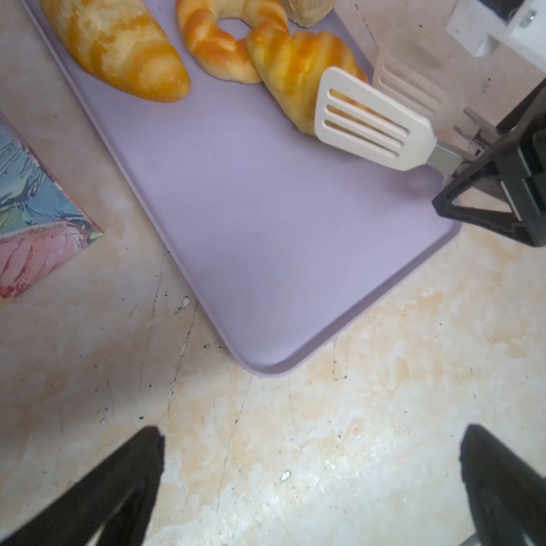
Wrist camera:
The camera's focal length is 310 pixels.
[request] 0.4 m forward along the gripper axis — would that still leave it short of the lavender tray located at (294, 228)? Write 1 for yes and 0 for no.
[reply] 0
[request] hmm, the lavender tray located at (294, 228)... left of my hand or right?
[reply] Left, judging by the image.
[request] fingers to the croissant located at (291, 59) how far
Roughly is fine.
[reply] Something like 10 in.
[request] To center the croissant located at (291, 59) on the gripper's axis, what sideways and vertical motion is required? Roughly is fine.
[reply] You'd move 1 in to the left and 5 in up.
